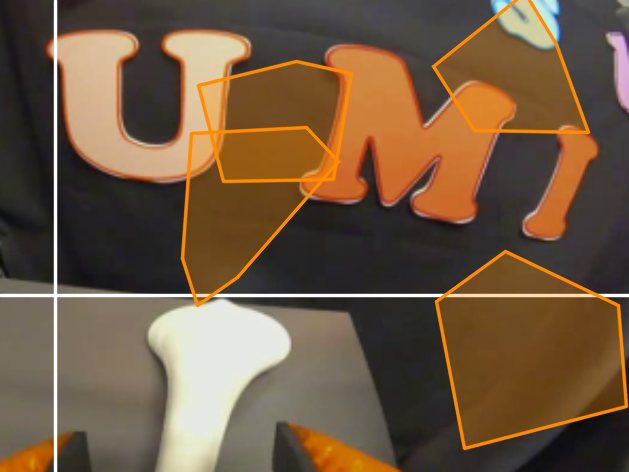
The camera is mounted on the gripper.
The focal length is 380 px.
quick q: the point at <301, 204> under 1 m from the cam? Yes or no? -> Yes
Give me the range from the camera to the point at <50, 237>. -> Depth: 0.649 m.
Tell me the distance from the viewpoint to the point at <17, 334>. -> Estimated at 0.252 m.
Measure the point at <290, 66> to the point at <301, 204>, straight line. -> Close to 0.274 m.
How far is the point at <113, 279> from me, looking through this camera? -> 0.733 m.
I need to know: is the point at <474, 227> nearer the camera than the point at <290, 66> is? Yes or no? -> No
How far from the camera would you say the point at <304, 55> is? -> 0.552 m from the camera.
